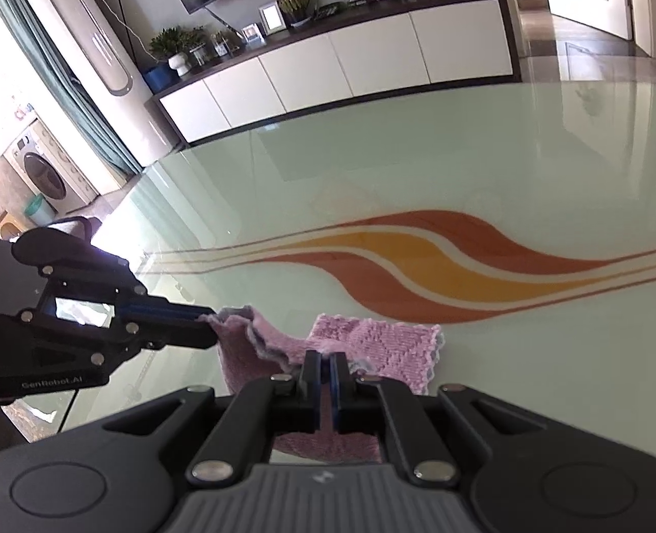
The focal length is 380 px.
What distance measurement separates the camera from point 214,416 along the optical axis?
78mm

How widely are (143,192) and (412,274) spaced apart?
24.66 inches

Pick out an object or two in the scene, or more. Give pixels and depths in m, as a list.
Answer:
- towel [372, 344]: 0.223 m
- desk [474, 161]: 0.378 m

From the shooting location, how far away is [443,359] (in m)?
0.252

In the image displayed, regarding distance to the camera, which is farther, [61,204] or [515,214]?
[61,204]

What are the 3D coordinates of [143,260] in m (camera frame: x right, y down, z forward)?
(-0.275, -0.011, 0.521)

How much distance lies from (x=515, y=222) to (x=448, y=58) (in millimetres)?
1372

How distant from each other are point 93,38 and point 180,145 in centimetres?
94.6

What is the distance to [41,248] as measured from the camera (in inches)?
6.91

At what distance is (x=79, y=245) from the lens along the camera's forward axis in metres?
0.194

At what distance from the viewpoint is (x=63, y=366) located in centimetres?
13.5

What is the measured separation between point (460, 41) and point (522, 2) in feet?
4.725

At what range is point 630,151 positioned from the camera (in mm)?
296

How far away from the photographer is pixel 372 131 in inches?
19.64

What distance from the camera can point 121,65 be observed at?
1.837m

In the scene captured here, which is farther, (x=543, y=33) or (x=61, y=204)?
(x=61, y=204)

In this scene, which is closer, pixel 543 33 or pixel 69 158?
pixel 543 33

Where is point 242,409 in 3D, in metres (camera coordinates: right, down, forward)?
(-0.019, 0.032, 0.078)
